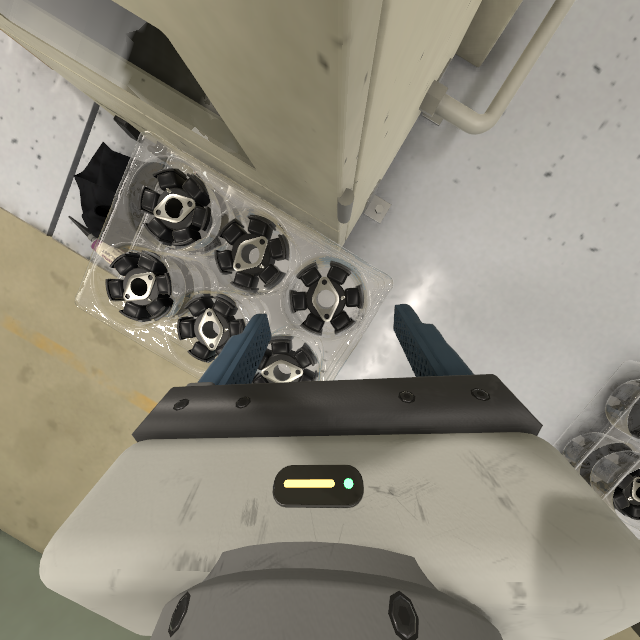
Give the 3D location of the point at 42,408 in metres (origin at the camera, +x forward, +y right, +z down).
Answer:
(1.271, -1.556, 0.496)

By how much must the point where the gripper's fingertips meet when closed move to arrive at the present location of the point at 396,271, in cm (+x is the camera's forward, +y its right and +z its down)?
(12.0, 8.8, -6.2)

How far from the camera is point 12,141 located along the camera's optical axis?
0.975ft

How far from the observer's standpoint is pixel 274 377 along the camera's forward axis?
0.721 feet

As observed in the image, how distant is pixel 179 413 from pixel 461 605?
0.075 meters

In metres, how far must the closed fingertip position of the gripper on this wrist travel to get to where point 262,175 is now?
0.105

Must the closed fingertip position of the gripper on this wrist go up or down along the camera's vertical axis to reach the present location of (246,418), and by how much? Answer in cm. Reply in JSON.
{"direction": "down", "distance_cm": 2.8}

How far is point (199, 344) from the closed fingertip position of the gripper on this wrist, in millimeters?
139

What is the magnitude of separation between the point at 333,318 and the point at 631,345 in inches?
14.70

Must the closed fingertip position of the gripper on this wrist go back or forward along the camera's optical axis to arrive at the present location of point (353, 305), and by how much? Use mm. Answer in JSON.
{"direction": "forward", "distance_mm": 41}

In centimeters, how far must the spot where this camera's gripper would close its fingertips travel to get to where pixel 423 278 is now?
17.8

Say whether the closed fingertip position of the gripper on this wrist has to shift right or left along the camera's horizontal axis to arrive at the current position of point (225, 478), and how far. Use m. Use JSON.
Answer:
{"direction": "left", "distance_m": 0.029}

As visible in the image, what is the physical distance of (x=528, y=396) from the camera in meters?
0.292

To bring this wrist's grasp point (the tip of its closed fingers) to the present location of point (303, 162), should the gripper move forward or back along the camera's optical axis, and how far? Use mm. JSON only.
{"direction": "back", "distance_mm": 70}

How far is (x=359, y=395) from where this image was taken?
0.070 meters

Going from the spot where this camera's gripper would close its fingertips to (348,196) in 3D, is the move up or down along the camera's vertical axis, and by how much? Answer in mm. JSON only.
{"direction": "up", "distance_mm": 60}

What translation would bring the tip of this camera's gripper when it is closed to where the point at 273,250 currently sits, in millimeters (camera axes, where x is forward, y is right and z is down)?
(39, -49, -63)

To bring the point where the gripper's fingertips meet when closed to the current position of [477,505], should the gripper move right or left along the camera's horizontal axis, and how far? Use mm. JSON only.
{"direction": "right", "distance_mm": 22}

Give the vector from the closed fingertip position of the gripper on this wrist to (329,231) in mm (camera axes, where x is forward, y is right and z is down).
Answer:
(24, 1, -74)

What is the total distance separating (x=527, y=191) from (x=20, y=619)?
2691 mm
